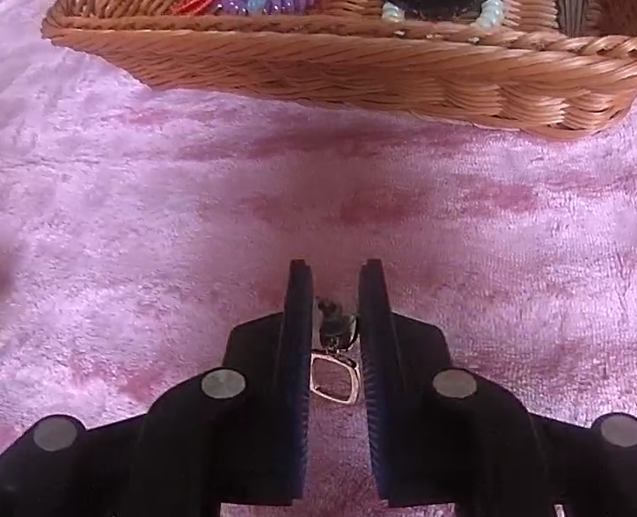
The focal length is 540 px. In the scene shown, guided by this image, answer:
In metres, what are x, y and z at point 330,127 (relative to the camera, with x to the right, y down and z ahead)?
(0.005, -0.052, 0.213)

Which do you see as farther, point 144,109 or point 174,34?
point 144,109

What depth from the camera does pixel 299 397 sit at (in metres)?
0.083

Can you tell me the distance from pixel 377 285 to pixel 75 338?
5.04 inches

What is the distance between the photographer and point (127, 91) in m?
0.268

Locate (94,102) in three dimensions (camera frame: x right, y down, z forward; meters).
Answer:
(-0.124, -0.081, 0.270)

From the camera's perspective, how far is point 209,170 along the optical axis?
21.6 centimetres

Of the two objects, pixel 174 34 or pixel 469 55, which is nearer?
pixel 469 55

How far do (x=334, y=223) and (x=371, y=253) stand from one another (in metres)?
0.018

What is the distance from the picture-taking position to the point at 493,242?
0.545 ft

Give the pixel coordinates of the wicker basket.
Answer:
(365,70)

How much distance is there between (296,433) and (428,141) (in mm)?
144

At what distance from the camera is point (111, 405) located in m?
0.167

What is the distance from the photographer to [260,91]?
8.87 inches

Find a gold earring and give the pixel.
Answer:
(335,372)

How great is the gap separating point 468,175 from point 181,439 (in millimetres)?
141

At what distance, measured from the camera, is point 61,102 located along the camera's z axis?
0.282 m

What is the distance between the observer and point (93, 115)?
0.864 feet
